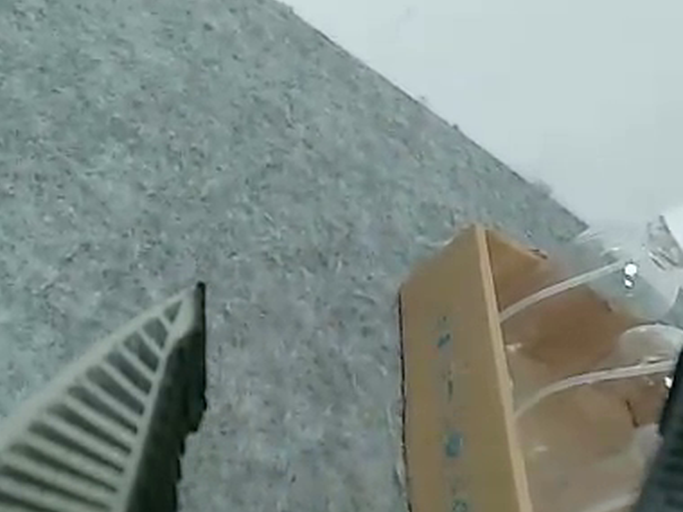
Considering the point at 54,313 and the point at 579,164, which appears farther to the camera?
the point at 579,164

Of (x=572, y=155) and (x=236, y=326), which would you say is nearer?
(x=236, y=326)

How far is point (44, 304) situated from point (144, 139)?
0.09 metres

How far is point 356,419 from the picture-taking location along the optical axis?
0.861 feet

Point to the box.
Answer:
(453,476)

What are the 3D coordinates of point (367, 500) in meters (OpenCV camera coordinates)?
(0.008, 0.072, 0.248)

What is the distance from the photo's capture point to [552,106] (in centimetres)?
48.5

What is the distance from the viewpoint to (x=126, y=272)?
24.3 centimetres

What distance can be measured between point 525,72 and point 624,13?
6.1 centimetres

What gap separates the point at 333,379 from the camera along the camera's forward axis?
266 mm

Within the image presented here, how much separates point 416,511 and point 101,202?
139 mm

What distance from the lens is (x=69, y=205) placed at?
248 mm

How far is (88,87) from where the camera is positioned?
0.29 m

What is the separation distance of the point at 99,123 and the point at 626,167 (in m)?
0.35

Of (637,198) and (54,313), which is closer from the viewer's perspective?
(54,313)

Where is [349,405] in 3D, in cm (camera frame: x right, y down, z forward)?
(0.2, 4.7, 26.4)

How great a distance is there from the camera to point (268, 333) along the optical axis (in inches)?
10.28

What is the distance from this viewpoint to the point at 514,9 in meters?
0.45
